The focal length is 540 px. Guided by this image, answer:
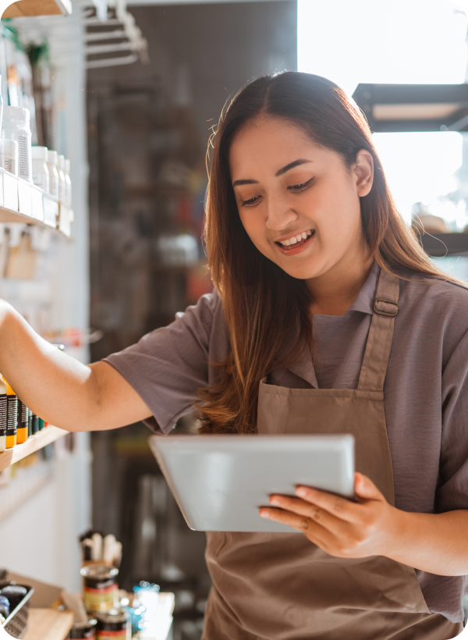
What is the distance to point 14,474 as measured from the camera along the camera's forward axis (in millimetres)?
1981

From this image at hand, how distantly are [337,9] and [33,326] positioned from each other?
1.89 meters

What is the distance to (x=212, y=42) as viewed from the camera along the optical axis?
8.40 feet

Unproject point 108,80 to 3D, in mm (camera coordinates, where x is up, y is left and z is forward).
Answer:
(1166, 613, 2605)

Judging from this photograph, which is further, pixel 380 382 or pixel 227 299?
pixel 227 299

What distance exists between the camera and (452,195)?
6.10 ft

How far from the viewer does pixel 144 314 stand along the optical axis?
8.51 feet

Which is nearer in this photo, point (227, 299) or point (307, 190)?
point (307, 190)

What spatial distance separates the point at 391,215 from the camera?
3.70ft

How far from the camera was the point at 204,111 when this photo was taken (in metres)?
2.56

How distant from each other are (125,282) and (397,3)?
1.73m

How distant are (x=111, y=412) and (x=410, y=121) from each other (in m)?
1.30

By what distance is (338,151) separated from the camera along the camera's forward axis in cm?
104

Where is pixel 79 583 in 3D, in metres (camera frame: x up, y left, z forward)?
(-1.32, 0.77, 2.68)

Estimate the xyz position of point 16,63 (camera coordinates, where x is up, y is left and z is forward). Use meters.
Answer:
(0.90, 0.76, 1.88)

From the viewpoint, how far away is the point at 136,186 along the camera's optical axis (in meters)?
2.59

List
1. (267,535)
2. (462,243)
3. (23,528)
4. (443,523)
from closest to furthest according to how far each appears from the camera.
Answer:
(443,523)
(267,535)
(462,243)
(23,528)

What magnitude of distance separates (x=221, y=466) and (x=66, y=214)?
834mm

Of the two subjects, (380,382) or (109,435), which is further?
(109,435)

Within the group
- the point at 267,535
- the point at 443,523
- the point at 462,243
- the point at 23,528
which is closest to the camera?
the point at 443,523

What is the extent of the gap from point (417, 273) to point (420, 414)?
0.97 feet

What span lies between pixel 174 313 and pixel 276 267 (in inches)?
55.7

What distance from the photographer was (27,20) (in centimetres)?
202
